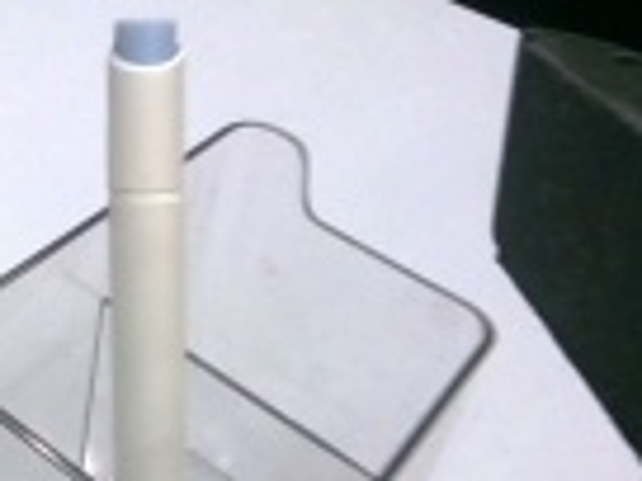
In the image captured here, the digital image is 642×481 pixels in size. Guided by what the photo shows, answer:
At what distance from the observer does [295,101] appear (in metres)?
0.407

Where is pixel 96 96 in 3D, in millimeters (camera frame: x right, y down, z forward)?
(-85, -55, 380)

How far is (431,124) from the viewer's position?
0.414 metres

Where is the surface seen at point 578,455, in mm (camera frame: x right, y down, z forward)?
(68, 57, 298)

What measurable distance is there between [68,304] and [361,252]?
60 mm

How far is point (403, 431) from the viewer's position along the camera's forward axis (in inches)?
8.39

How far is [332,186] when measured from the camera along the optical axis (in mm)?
368

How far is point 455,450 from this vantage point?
0.947ft

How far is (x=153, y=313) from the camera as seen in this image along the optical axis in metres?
0.171

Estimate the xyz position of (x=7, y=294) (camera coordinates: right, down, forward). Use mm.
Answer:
(-49, 9, 155)

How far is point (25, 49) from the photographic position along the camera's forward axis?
394 mm

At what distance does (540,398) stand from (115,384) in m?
0.166

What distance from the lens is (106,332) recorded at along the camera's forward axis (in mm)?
187

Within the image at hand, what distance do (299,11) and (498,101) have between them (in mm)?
98

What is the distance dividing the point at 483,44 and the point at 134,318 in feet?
1.100

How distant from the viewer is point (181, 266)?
0.172 m

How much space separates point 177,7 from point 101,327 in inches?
11.36

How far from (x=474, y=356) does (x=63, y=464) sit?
8.0 cm
